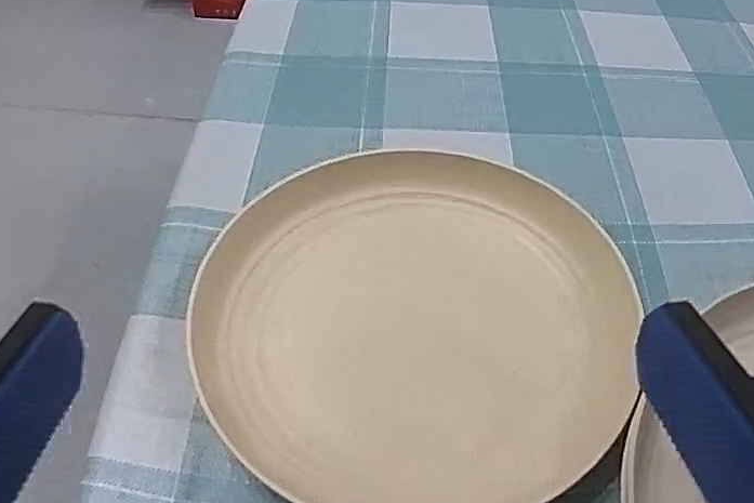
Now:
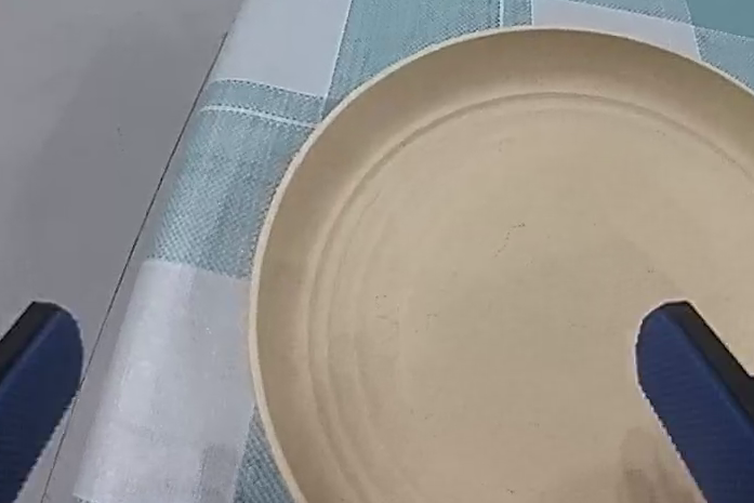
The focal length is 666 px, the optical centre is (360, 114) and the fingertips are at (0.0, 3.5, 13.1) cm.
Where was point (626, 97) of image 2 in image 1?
[445, 192]
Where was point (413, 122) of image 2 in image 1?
[292, 220]
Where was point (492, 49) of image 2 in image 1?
[346, 168]
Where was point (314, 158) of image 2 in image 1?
[222, 247]
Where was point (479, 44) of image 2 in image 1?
[337, 166]
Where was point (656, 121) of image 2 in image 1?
[467, 206]
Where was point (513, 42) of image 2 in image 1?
[361, 162]
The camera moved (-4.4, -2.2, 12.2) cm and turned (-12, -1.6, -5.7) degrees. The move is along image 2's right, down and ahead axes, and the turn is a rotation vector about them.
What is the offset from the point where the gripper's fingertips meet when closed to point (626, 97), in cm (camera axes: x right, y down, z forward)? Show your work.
In image 1: (445, 192)
Lens distortion: too large to triangulate
Estimated depth: about 22.1 cm
Right of the camera: about 9.4 cm
Down from the camera: about -0.6 cm
From the fingertips = (right, down, depth) - fingertips = (9.4, -0.6, 22.1) - (0.0, 3.5, 13.1) = (9.4, -4.1, 9.0) cm
If I closed now, would that point be between the fingertips? no
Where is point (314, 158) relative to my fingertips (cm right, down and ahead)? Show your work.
In image 1: (222, 247)
Lens distortion: too large to triangulate
Estimated depth: about 18.5 cm
Right of the camera = (x - centre x) * depth / focal length = (314 - 360) * 18.5 / 666 = -1.3 cm
Down from the camera = (y - centre y) * depth / focal length = (158 - 114) * 18.5 / 666 = 1.2 cm
From the fingertips = (right, down, depth) - fingertips = (-1.3, 1.2, 18.5) - (0.0, 3.5, 13.1) = (-1.3, -2.3, 5.4) cm
If I closed now, would that point be between the fingertips? no
